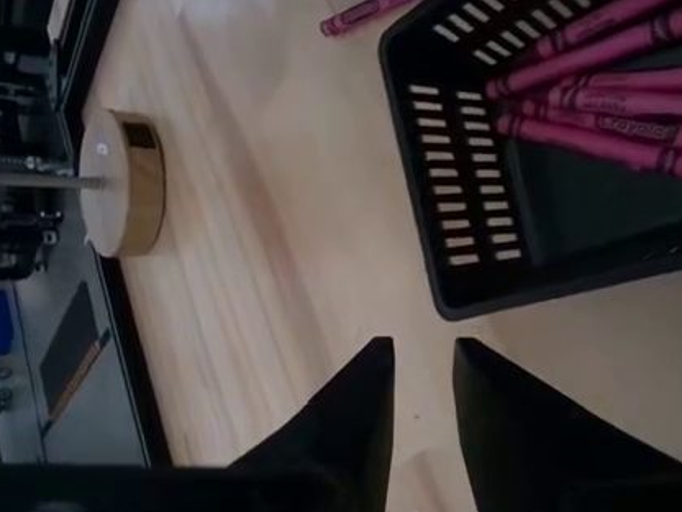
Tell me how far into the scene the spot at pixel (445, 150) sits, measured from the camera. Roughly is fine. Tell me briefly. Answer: 21 cm, roughly.
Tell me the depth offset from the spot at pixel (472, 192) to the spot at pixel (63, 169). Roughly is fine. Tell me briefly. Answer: 43 cm more distance.
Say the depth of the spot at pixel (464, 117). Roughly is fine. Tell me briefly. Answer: About 22 cm from the camera.
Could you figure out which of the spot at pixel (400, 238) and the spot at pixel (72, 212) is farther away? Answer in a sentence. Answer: It would be the spot at pixel (72, 212).
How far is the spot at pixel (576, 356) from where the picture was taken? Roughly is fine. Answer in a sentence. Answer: It's about 20 cm away.
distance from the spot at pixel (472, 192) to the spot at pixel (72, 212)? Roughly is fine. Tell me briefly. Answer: Straight line: 391 cm.
